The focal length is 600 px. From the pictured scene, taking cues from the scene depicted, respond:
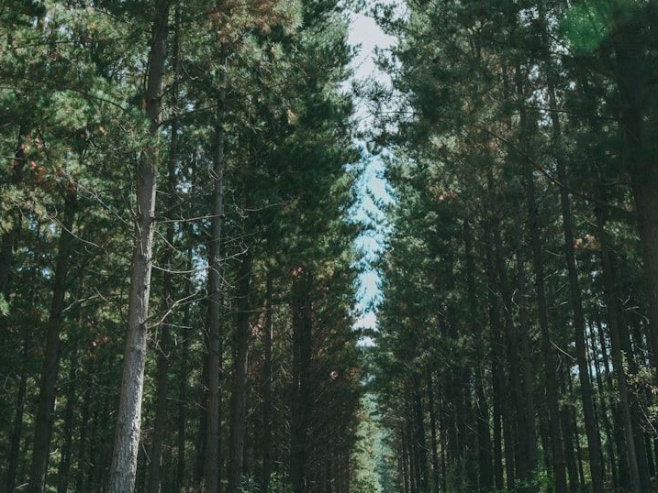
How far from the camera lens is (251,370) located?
19.6m

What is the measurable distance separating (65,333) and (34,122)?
26.3ft

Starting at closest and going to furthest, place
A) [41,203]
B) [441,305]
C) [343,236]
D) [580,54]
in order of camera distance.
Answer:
[580,54]
[41,203]
[343,236]
[441,305]

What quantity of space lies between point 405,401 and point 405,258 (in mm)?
12304

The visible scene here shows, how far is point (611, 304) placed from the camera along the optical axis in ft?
37.9

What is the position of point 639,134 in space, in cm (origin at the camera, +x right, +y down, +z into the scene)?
(421, -153, 800)

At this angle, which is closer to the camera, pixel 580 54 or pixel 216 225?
pixel 580 54

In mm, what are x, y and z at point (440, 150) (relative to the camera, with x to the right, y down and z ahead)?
(2295, -1966, 12371)

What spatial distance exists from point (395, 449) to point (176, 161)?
3633 centimetres

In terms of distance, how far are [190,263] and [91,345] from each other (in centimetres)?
363

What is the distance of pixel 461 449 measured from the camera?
811 inches

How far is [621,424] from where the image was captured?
18960 mm

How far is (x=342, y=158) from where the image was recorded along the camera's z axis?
14172 mm

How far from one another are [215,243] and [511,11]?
282 inches

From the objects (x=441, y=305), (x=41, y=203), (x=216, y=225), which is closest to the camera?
(x=41, y=203)

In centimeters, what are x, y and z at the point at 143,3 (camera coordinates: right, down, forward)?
(-269, -355, 917)

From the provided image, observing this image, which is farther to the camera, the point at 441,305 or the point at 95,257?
the point at 441,305

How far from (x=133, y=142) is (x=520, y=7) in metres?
5.57

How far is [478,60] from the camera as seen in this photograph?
30.0 feet

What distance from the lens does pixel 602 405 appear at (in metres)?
23.0

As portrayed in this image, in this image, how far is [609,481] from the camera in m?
31.2

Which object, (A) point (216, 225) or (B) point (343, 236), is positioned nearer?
(A) point (216, 225)

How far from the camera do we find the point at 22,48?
9.41 m
